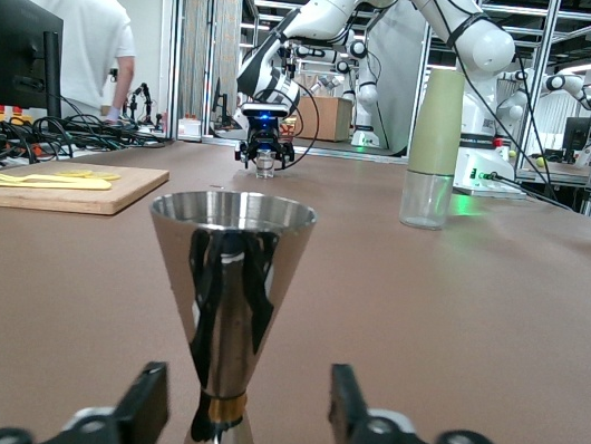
Operator: Which is closer to the camera if you compare the point at <484, 385> and the jigger at <232, 303>?
Robot: the jigger at <232, 303>
Operator: Which is closer to the camera if you compare the point at <429, 389> and the point at <201, 286>?
Robot: the point at <201, 286>
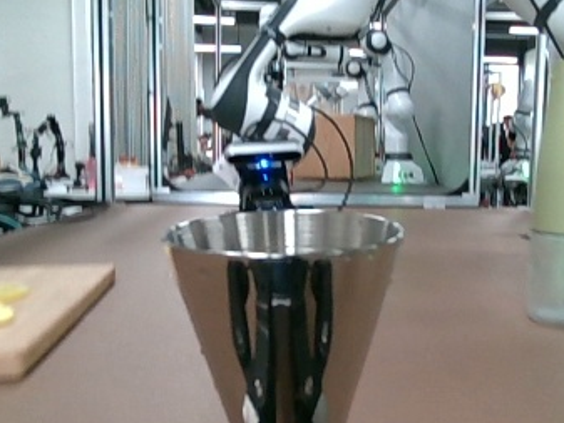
Operator: Which is closer to the camera if you compare the metal cup at <282, 321> and the point at <369, 198>?
Robot: the metal cup at <282, 321>
Operator: Which is closer to the camera if you compare the point at <258, 117> and the point at <151, 320>?
Robot: the point at <151, 320>
